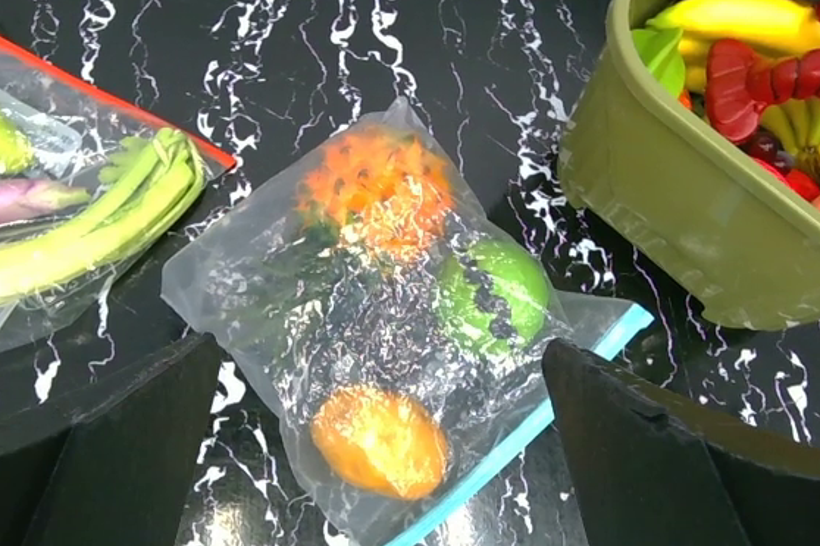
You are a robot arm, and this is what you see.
**Question:** In the camera image, if the gripper moves a little to the right, is it moving toward or away from the green ball?
(1) toward
(2) away from
**Answer:** 1

**Question:** Suppose the frame gets spun around a half turn. Would the orange-red zip near (x=90, y=91) then be to the right or left of the orange pineapple?
(1) left
(2) right
**Answer:** 2

**Question:** Suppose something hits the green ball on the side next to the orange-red zip near (x=90, y=91). Does the green ball move right or left in the image?
(1) right
(2) left
**Answer:** 1

